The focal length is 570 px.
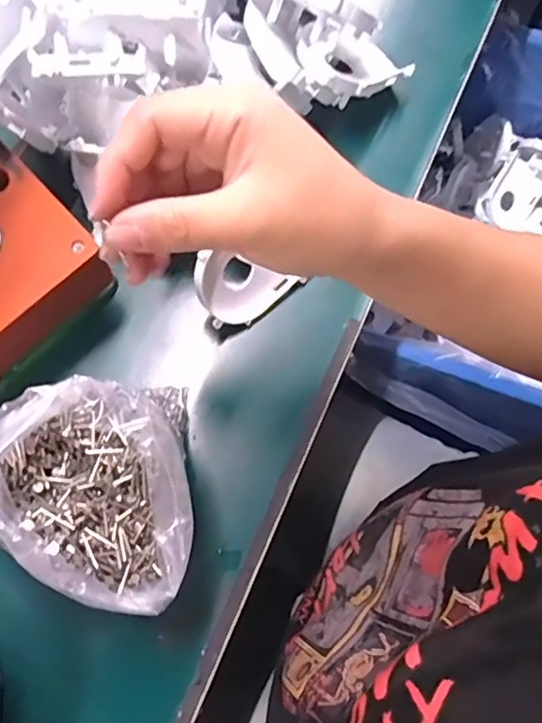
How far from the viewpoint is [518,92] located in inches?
28.64

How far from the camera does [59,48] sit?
1.131 ft

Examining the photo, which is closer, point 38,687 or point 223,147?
point 223,147

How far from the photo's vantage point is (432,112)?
466 millimetres

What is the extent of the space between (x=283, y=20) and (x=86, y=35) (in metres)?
0.144

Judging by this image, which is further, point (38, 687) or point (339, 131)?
point (339, 131)

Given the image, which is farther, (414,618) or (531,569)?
(414,618)

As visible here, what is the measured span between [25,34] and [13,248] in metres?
0.115

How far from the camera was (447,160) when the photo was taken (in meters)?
0.767

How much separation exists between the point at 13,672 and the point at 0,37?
1.240 ft

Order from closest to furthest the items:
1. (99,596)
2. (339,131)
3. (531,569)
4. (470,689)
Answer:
(470,689) < (531,569) < (99,596) < (339,131)

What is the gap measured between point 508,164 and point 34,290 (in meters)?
0.608

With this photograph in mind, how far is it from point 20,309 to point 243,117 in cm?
20.1

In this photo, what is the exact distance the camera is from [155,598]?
276 millimetres

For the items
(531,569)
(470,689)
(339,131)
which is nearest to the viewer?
(470,689)

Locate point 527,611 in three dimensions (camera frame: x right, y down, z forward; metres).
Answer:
(0.097, 0.096, 0.212)

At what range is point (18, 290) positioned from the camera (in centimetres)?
34.5

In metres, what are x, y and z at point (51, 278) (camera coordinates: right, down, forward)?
(-0.136, -0.049, 0.350)

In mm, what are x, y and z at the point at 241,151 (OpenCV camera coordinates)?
(-12, -75, 220)

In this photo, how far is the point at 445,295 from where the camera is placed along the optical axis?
0.284m

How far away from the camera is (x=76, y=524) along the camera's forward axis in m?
0.282

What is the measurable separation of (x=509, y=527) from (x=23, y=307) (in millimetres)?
294

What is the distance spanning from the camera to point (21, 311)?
0.345m
